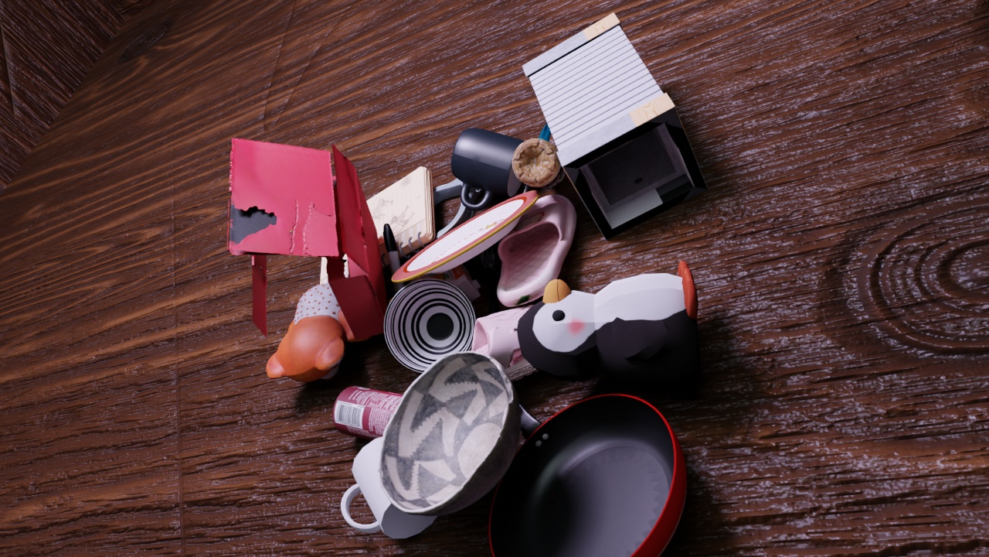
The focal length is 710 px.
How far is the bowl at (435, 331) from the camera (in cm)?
92.6
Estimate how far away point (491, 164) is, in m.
1.008
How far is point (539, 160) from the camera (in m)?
0.930
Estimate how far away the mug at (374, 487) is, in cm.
80.5
